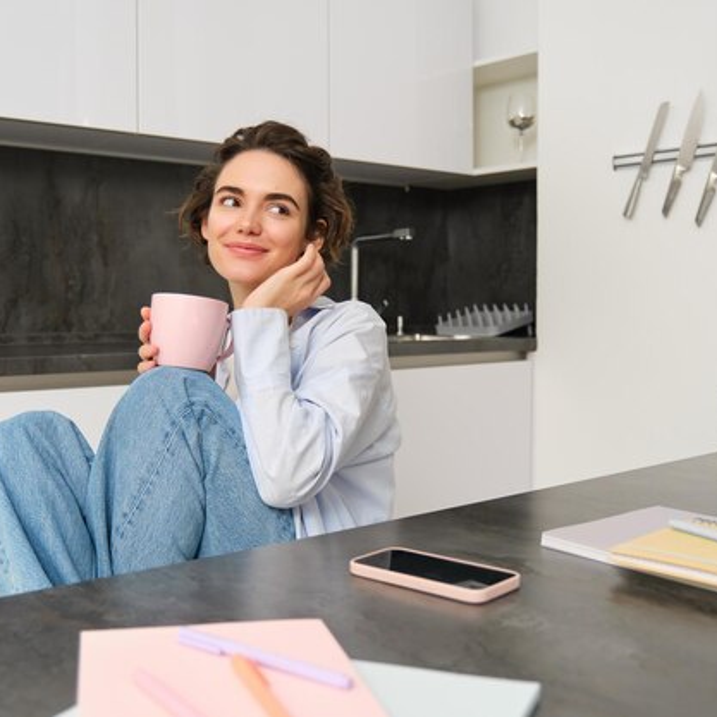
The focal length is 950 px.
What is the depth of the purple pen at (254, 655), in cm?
49.2
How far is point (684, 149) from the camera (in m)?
2.398
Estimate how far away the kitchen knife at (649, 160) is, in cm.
248.0
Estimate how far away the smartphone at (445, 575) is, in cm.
65.5
